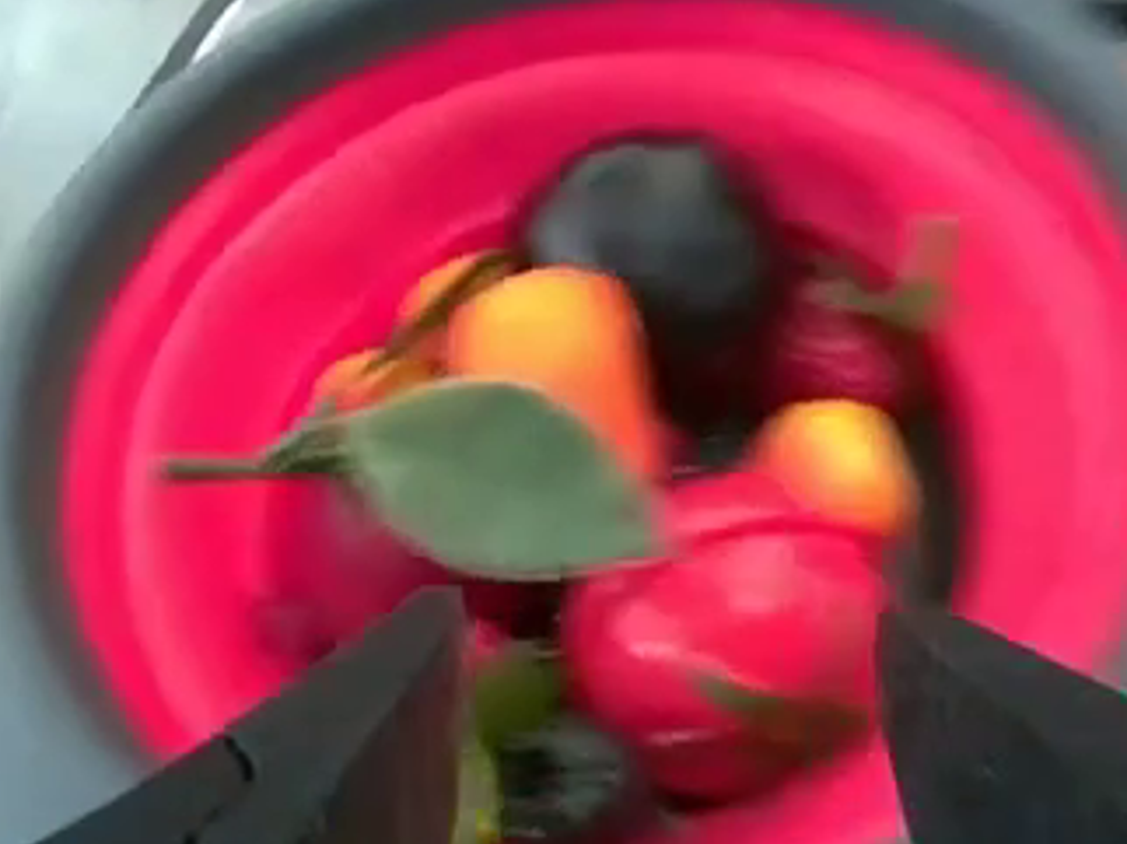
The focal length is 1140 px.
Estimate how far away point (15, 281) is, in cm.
19.9
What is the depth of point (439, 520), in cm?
17.0
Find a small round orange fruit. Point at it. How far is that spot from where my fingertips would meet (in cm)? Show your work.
Where the fingertips would meet: at (675, 639), depth ≈ 11.0 cm
Small round orange fruit: at (827, 443), depth ≈ 20.3 cm
Ahead = object depth - fingertip depth = 20.3 - 11.0 = 9.3 cm
Right of the fingertips ≈ 3.6 cm
Down from the fingertips ≈ -1.9 cm
Straight-line distance = √(ahead² + right² + down²) = √(9.3² + 3.6² + (-1.9)²) = 10.2 cm
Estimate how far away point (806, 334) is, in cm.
21.9
